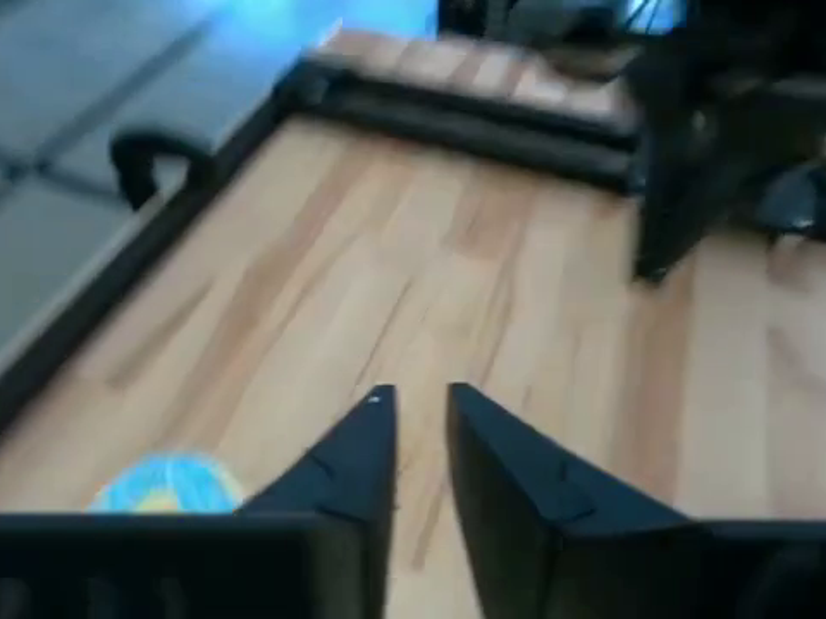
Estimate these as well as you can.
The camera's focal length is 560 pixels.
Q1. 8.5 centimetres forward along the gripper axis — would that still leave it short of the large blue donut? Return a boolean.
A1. true

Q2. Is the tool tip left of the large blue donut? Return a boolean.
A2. false

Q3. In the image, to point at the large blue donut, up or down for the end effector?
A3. down

